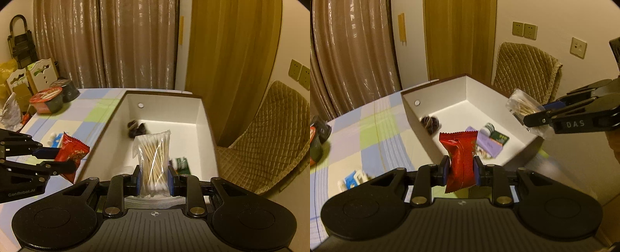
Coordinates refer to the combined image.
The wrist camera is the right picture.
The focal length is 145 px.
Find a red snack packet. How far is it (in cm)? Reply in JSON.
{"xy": [462, 159], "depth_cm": 14.2}
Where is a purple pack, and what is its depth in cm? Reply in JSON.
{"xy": [489, 144], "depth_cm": 37.6}
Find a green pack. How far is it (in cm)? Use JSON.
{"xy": [501, 139], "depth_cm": 40.5}
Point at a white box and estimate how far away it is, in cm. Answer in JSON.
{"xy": [445, 95], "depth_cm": 49.7}
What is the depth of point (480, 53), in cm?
86.1
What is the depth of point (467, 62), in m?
0.84
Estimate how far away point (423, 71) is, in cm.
78.1
